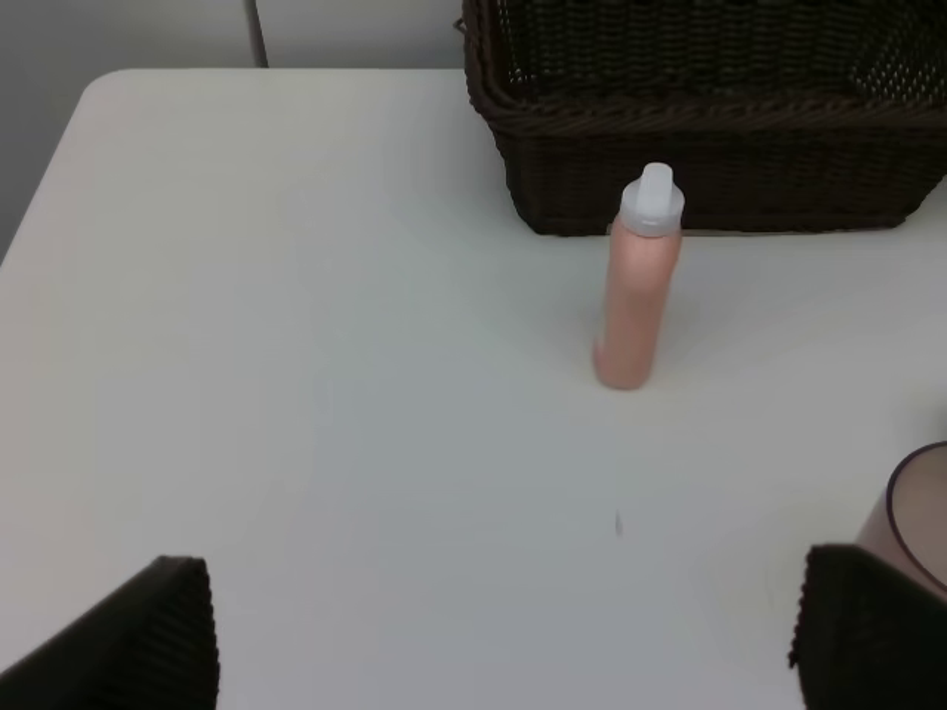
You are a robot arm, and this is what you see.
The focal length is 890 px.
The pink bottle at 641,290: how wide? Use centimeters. 3
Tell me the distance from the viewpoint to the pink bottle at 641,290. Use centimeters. 41
